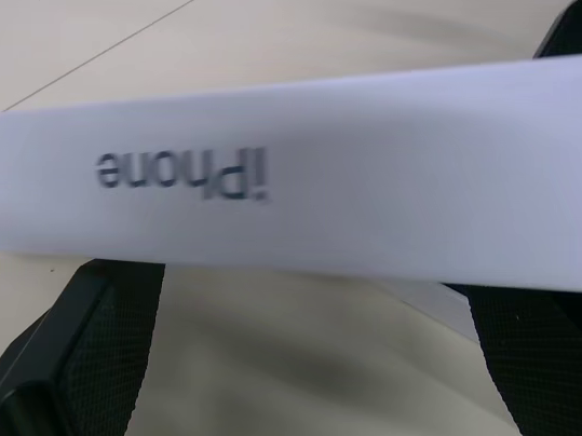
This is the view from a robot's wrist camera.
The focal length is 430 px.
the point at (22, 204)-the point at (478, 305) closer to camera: The point at (22, 204).
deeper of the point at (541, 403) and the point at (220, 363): The point at (220, 363).
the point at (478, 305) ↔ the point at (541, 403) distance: 2.2 cm.
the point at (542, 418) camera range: 7.1 cm.
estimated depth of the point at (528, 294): 7.2 cm.
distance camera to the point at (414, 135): 5.4 cm.
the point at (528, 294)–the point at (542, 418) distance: 2.0 cm.
